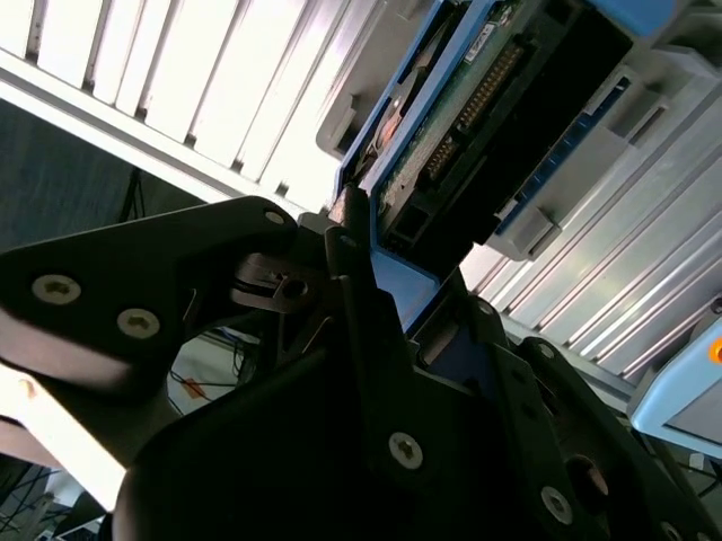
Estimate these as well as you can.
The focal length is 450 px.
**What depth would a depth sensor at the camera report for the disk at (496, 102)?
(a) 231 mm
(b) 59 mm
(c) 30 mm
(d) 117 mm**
(d) 117 mm

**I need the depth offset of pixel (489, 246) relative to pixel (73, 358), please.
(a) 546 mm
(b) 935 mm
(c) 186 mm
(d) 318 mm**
(d) 318 mm

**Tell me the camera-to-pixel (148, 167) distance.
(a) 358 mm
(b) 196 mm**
(a) 358 mm

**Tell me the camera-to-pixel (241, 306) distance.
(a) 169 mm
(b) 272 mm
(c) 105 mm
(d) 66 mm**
(c) 105 mm

